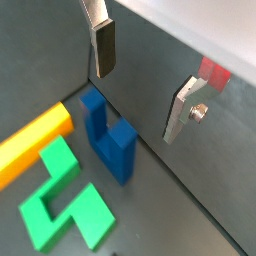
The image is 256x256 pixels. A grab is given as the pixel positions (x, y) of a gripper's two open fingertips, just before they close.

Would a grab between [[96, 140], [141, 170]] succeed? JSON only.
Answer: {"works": true}

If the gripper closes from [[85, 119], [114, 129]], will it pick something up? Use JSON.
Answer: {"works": false, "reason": "too_narrow"}

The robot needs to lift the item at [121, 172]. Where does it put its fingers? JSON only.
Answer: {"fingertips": [[79, 136], [118, 113]]}

